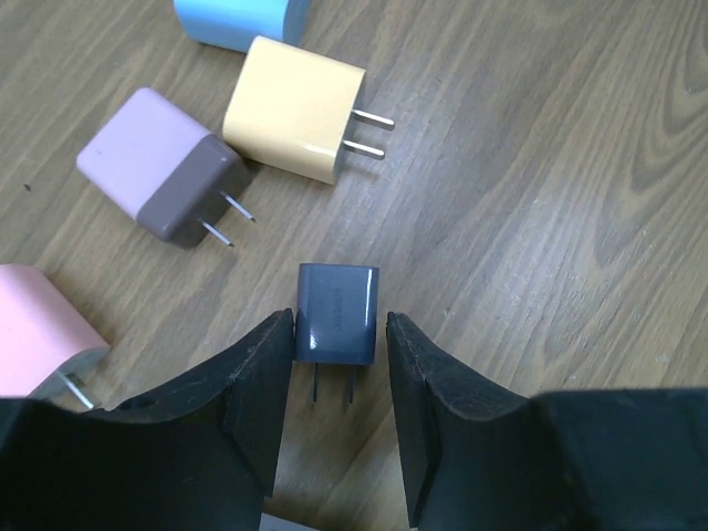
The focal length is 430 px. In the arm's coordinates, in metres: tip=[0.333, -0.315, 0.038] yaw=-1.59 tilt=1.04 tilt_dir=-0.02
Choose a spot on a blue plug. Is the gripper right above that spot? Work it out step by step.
Blue plug: at (219, 22)
Spot straight below the gripper: (340, 318)
Error right in the image: about -0.044 m
Error up in the image: about 0.109 m
Image right, in the arm's axes = (cos(yaw), sin(yaw)) = (cos(-1.59), sin(-1.59)) = (-0.019, -1.000)
Image up, in the arm's axes = (-sin(yaw), cos(yaw)) = (1.000, -0.019)
Move = error right * image right + error up * image up = -0.044 * (-0.019, -1.000) + 0.109 * (1.000, -0.019) = (0.110, 0.042) m
New position = tip + move = (0.333, -0.315) + (0.110, 0.042) = (0.443, -0.273) m
Length of the move = sqrt(0.110^2 + 0.042^2) = 0.118 m
Lined up (within 0.02 m)? 0.118 >= 0.02, so no
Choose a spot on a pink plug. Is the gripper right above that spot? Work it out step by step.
Pink plug: at (50, 343)
Spot straight below the gripper: (340, 318)
Error right in the image: about -0.096 m
Error up in the image: about -0.009 m
Image right, in the arm's axes = (cos(yaw), sin(yaw)) = (cos(-1.59), sin(-1.59)) = (-0.019, -1.000)
Image up, in the arm's axes = (-sin(yaw), cos(yaw)) = (1.000, -0.019)
Move = error right * image right + error up * image up = -0.096 * (-0.019, -1.000) + (-0.009) * (1.000, -0.019) = (-0.007, 0.096) m
New position = tip + move = (0.333, -0.315) + (-0.007, 0.096) = (0.326, -0.219) m
Length of the move = sqrt((-0.007)^2 + 0.096^2) = 0.096 m
Lined up (within 0.02 m)? 0.096 >= 0.02, so no
